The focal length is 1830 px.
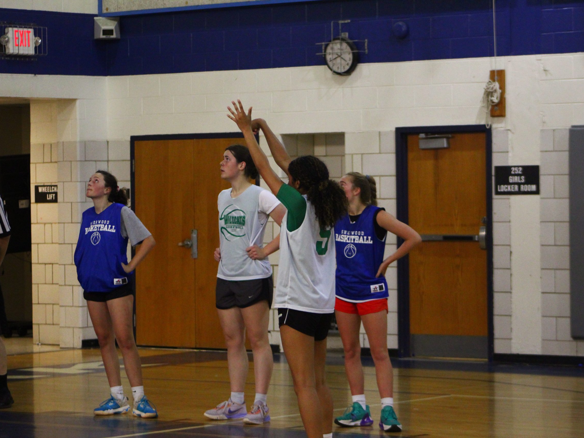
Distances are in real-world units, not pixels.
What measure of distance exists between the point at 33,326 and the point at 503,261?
629 centimetres

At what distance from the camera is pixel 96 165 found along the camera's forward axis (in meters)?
20.4

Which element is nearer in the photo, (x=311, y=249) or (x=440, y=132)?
(x=311, y=249)

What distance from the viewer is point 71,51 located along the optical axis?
20.1m

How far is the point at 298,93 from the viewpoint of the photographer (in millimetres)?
18953

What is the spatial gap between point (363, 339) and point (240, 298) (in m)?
7.12

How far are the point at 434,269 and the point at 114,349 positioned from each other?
6238mm

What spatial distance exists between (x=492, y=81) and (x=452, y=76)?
19.9 inches

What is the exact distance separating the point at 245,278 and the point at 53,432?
5.25 ft

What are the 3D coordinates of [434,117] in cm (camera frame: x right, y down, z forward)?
(139, -100, 1794)

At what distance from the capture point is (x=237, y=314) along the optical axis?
12.1 metres

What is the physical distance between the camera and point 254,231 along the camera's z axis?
11.9 metres

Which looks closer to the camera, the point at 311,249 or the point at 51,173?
the point at 311,249

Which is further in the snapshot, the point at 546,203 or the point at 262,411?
the point at 546,203

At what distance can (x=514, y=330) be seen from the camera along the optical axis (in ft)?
57.3

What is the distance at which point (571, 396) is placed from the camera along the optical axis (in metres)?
14.0

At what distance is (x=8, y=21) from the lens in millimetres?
19137

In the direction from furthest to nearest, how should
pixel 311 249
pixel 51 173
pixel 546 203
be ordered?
pixel 51 173 → pixel 546 203 → pixel 311 249

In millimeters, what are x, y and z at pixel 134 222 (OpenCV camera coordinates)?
(-1070, 21, 12437)

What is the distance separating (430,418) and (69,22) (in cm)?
915

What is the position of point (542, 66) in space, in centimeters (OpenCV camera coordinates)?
(235, -144, 1718)

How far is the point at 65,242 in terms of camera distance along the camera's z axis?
20.5 meters

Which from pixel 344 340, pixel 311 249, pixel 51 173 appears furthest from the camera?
pixel 51 173
